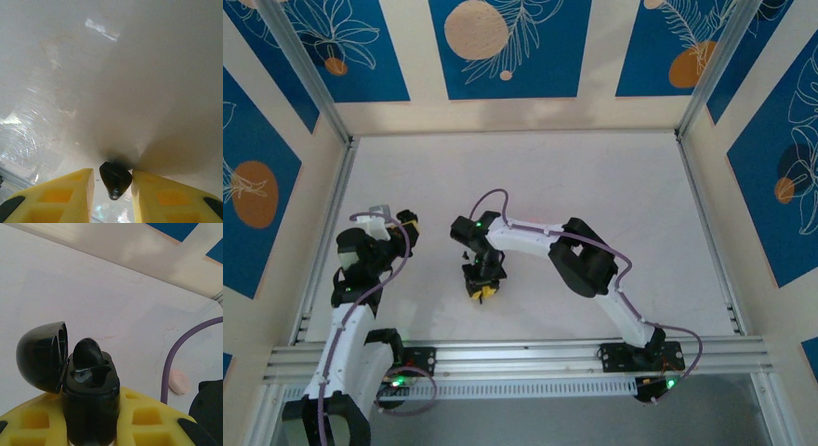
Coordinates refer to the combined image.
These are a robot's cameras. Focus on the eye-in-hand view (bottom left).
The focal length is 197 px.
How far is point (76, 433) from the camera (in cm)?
6.5
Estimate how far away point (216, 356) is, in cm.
53.6
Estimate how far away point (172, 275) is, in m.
0.721
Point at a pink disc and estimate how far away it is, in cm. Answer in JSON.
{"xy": [179, 382], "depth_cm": 36.6}
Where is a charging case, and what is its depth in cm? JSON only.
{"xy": [90, 398], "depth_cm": 6.0}
